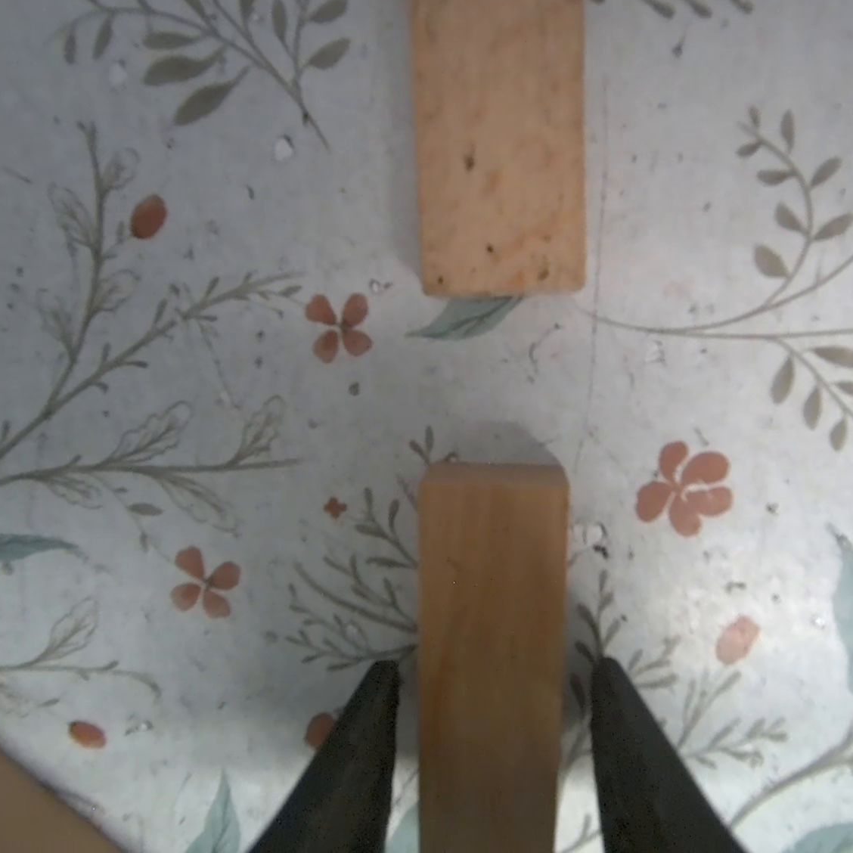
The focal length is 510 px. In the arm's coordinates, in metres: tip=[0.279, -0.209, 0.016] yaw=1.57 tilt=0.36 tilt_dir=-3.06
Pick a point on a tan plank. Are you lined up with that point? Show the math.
Tan plank: pixel (490, 573)
Where the gripper would land: (490, 684)
Gap right in the picture: about 0.001 m
Gap up in the picture: about 0.025 m
Picture right, in the arm's axes = (cos(yaw), sin(yaw)) = (cos(1.57), sin(1.57)) = (0.001, 1.000)
Picture up, in the arm's axes = (-sin(yaw), cos(yaw)) = (-1.000, 0.001)
Move = gap right * picture right + gap up * picture up = 0.001 * (0.001, 1.000) + 0.025 * (-1.000, 0.001) = (-0.025, 0.001) m
Target = tip + move = (0.279, -0.209) + (-0.025, 0.001) = (0.254, -0.208) m
Length of the move = sqrt((-0.025)^2 + 0.001^2) = 0.025 m
Lined up (within 0.02 m)? 0.025 >= 0.02, so no
